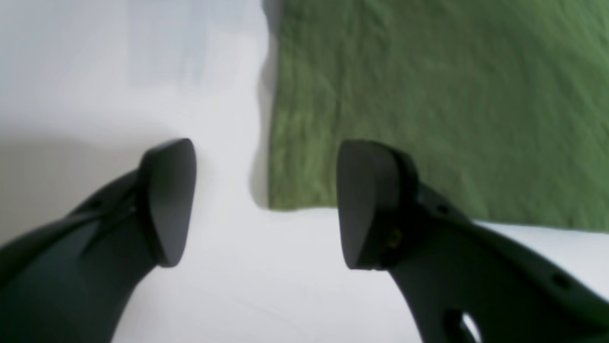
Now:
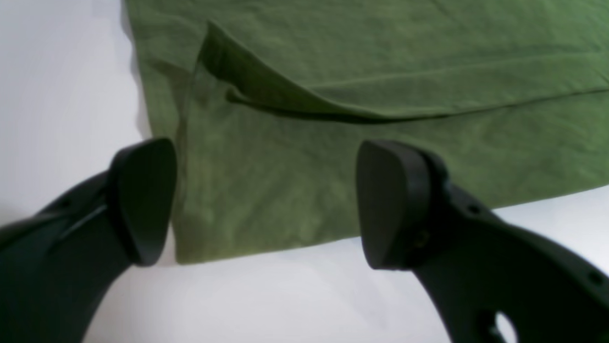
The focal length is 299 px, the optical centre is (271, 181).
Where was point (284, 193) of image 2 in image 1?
[344, 127]
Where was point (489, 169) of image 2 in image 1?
[548, 175]
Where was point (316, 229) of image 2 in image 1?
hidden
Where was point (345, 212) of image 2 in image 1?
hidden
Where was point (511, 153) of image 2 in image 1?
[572, 167]
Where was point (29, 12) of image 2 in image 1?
out of view
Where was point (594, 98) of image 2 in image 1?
out of view
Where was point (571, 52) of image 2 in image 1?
out of view
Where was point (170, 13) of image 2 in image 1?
out of view
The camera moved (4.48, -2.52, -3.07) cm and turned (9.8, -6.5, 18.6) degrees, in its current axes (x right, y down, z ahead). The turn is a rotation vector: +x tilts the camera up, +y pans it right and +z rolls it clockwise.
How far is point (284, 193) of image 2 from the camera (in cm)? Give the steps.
In image 1: (344, 127)
Lens distortion: small
Without the rotation = (344, 127) rotated by (-9.8, 6.5, -18.6) degrees = (365, 151)
Shift in x = 365 - 284 = 81 px
Pixels from centre = 365 - 271 = 94 px
Depth = (focal length × move right - pixels from centre × move ahead) / shift = (299 × 4.48 - 94 × (-3.07)) / 81 = (1339.52 - (-288.58)) / 81 = 1628.1 / 81 = 20.1 cm
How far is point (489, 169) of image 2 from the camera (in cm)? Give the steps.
In image 1: (548, 175)
Lens distortion: small
Without the rotation = (548, 175) rotated by (-9.8, 6.5, -18.6) degrees = (603, 124)
Shift in x = 603 - 489 = 114 px
Pixels from centre = 603 - 271 = 332 px
Depth = (focal length × move right - pixels from centre × move ahead) / shift = (299 × 4.48 - 332 × (-3.07)) / 114 = (1339.52 - (-1019.24)) / 114 = 2358.76 / 114 = 20.7 cm
